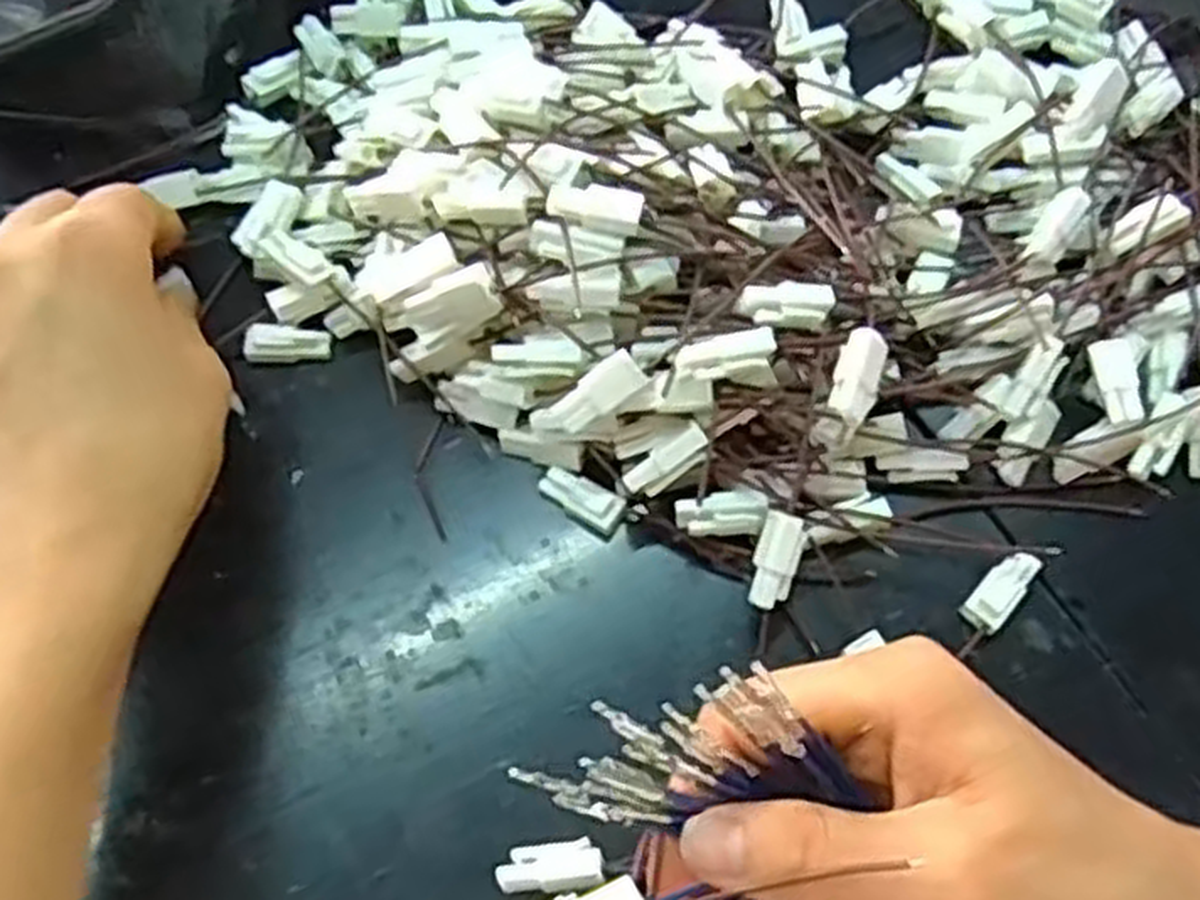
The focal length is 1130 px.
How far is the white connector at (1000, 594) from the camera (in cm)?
30.8
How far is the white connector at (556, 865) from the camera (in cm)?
26.6
